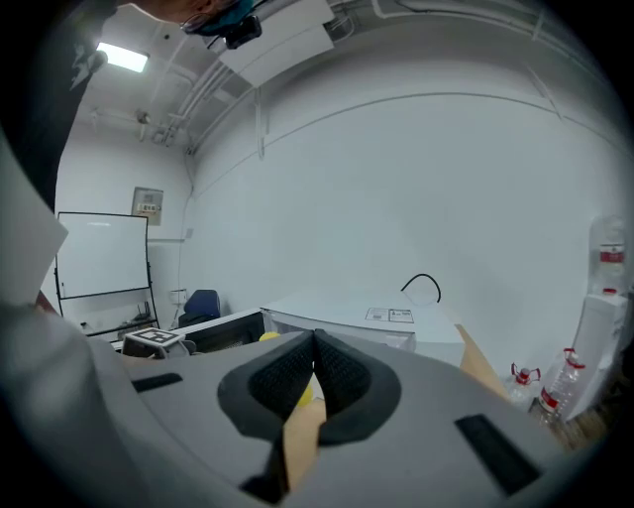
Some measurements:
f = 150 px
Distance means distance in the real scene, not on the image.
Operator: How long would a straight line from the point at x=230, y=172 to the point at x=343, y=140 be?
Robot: 1.143 m
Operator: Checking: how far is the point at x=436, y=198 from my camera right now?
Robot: 0.552 m
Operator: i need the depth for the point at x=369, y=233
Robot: 0.704 m
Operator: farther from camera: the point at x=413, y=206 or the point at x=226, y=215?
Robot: the point at x=226, y=215
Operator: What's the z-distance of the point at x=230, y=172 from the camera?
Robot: 1.254 m
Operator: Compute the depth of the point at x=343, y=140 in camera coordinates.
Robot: 0.745 m
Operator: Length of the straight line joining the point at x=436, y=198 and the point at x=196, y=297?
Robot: 1.906 m
